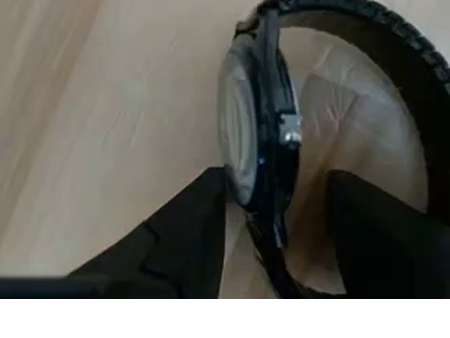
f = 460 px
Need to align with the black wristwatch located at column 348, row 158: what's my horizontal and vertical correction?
1.6 cm to the right, 0.8 cm up

